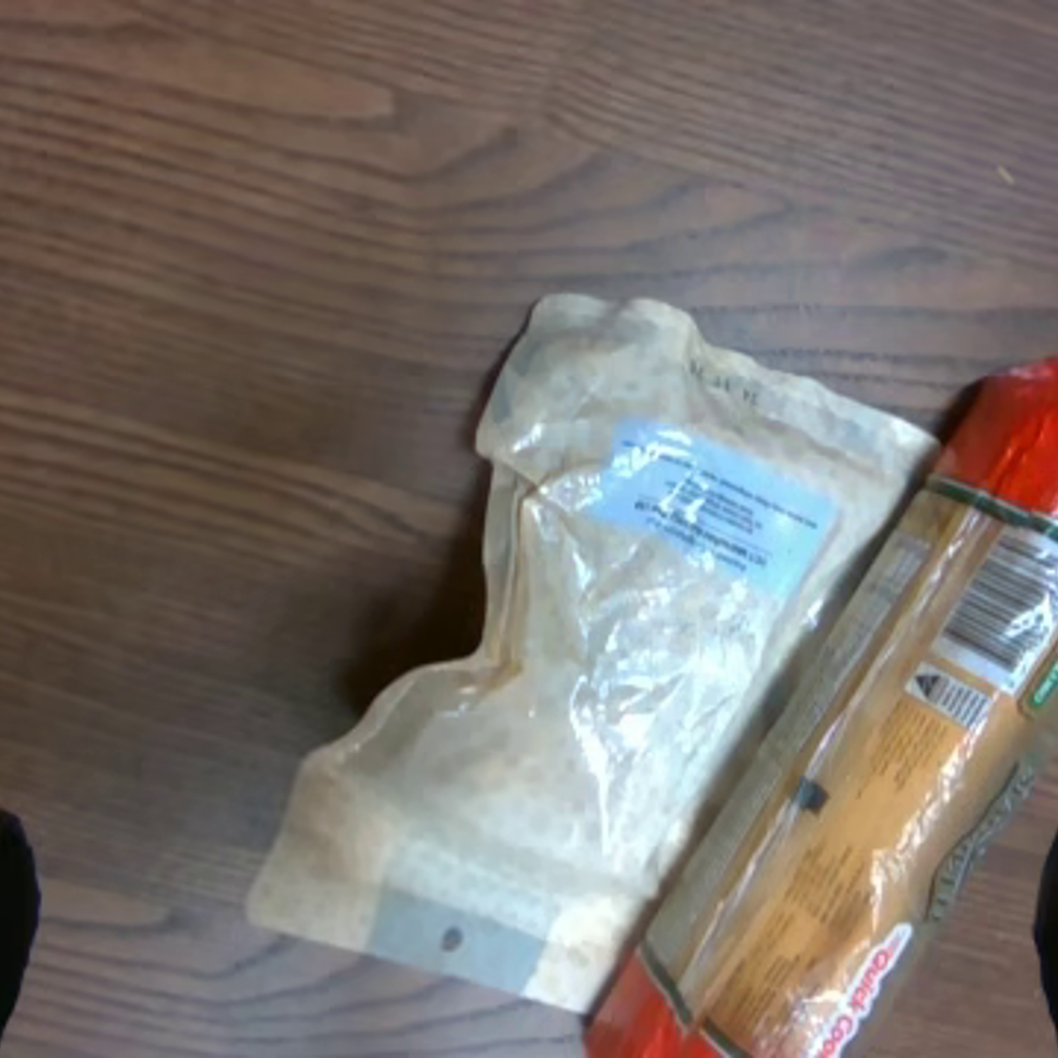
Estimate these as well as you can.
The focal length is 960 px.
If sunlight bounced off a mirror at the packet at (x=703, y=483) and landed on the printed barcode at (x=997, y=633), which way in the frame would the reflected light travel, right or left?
right
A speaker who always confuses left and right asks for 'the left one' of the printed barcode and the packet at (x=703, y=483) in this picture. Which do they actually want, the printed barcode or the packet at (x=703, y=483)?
the printed barcode
